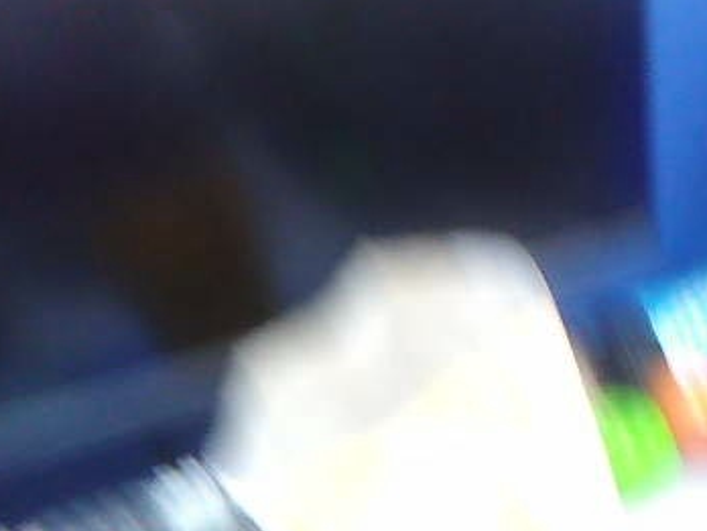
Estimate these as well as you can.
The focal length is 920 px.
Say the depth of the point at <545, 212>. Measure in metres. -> 0.729 metres
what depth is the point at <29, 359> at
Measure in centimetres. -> 60.0 centimetres
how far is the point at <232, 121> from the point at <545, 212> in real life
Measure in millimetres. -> 261 millimetres
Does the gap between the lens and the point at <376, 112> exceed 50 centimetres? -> yes
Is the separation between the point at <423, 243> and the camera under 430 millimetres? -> no
